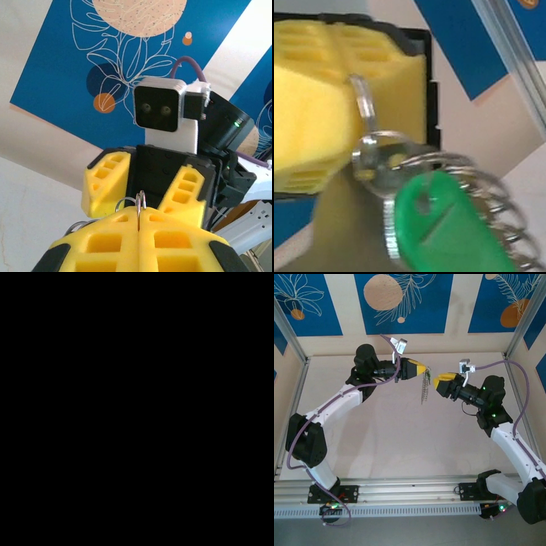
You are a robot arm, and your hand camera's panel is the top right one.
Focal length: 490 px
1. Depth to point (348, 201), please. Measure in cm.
11.8 cm
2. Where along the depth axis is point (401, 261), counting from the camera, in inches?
4.3 in
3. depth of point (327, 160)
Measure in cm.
12.1 cm
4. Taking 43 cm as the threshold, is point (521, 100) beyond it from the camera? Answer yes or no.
yes
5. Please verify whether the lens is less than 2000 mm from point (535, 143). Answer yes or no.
yes
